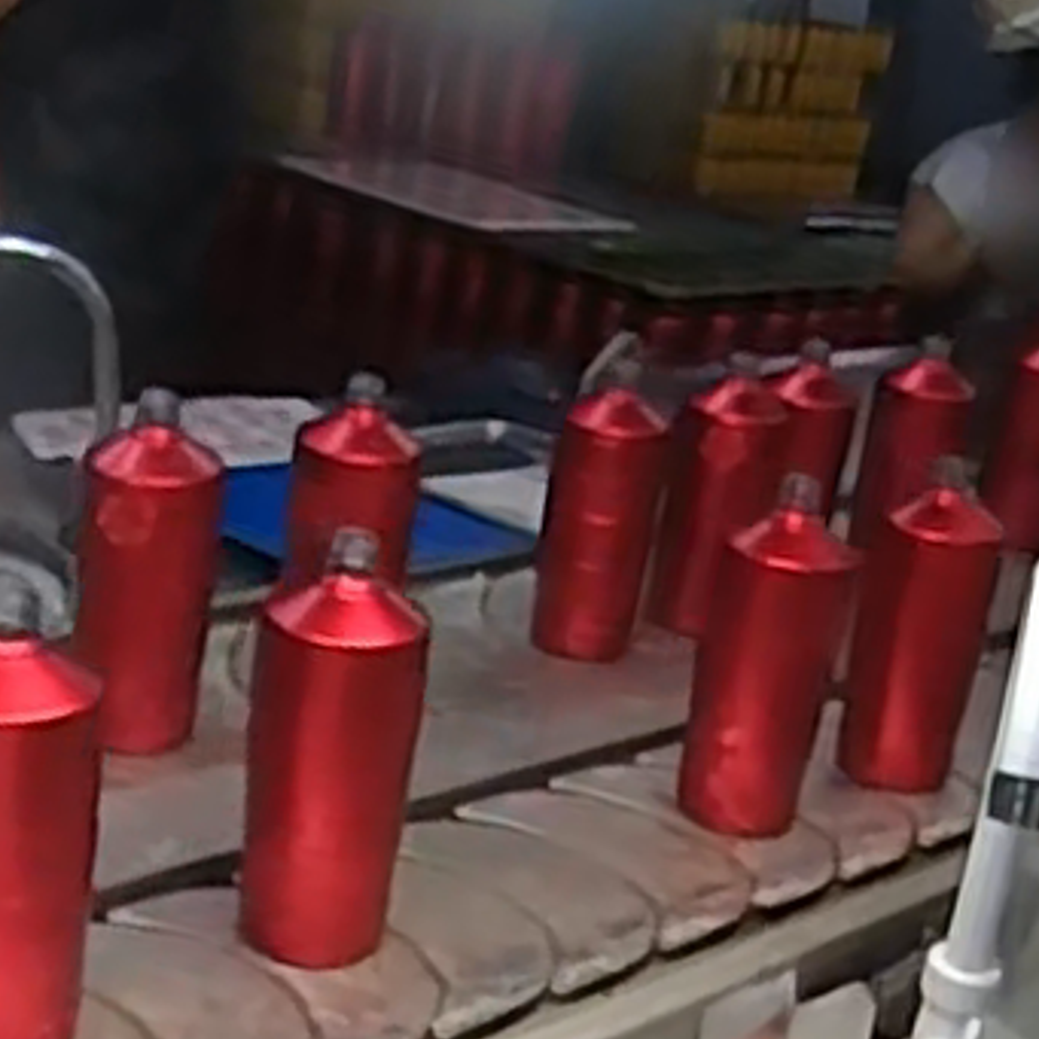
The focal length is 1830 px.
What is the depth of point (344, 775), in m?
0.874
